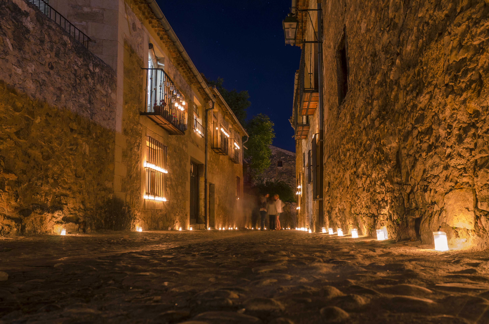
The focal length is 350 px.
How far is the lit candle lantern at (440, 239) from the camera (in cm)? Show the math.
Edge pixels: (439, 231), (441, 251)
Physical span ≈ 13.5 cm
Span in the image = √((441 − 439)² + (251 − 231)²) = 20 px
Distance = focal length × physical span ÷ span in the image = 350 × 13.5 ÷ 20 = 236.2 cm
